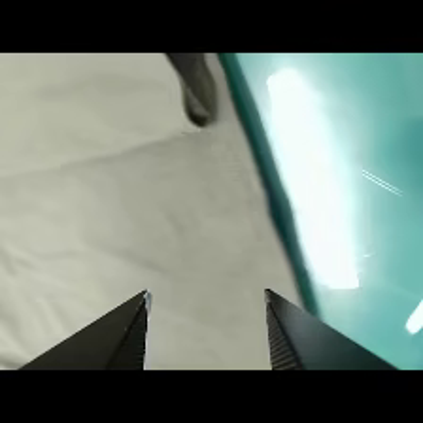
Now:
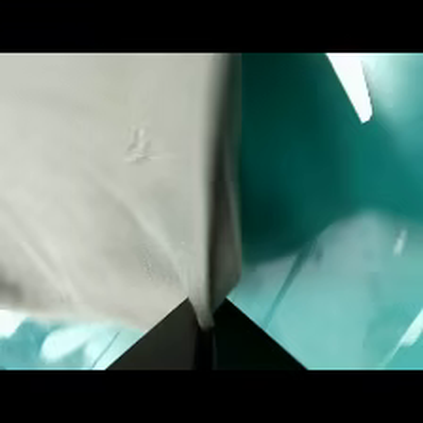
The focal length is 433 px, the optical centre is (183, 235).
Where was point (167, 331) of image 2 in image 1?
on the gripper
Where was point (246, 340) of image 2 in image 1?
on the gripper
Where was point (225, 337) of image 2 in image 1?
on the gripper
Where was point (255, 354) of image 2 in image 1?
on the gripper
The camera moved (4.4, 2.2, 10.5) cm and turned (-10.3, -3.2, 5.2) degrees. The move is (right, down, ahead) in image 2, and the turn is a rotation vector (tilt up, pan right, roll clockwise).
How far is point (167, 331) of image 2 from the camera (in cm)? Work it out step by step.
In image 1: it moves with the camera, so can't triangulate
Estimated depth ~ 12.5 cm
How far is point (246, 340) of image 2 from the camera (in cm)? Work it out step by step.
In image 1: it moves with the camera, so can't triangulate
Estimated depth ~ 11.9 cm
